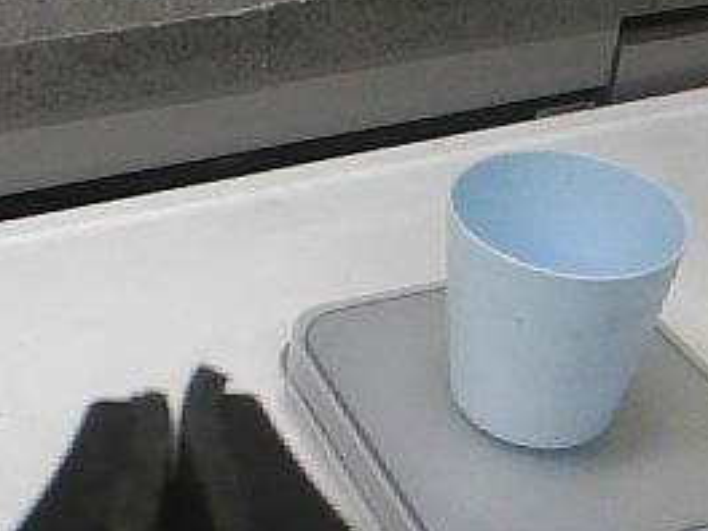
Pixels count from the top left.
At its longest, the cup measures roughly 10.1cm.
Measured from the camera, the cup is 46.6cm away.
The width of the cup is 6.7cm.
